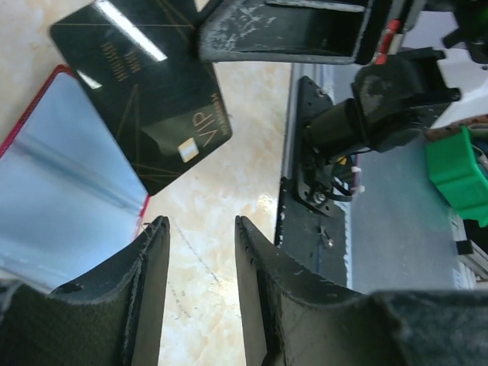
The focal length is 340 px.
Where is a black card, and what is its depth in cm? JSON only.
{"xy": [124, 39], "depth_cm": 11.9}
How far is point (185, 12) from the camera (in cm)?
12.8
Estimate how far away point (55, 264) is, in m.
0.20
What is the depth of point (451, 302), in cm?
3.2
